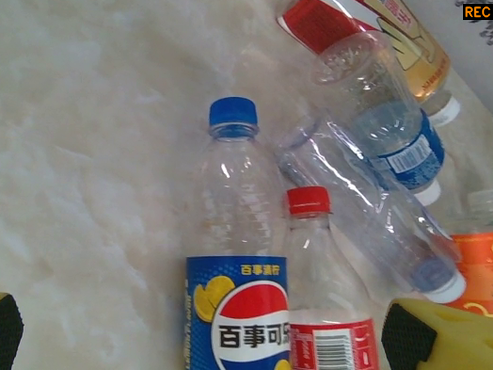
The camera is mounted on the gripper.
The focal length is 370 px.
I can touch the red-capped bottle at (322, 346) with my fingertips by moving 6.6cm to the right, 9.7cm down and 7.0cm forward.
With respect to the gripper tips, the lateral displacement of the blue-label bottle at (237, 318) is 1.8cm to the right.
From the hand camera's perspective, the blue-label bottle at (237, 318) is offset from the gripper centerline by 6.8cm down.
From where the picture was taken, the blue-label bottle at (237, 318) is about 18.0cm away.
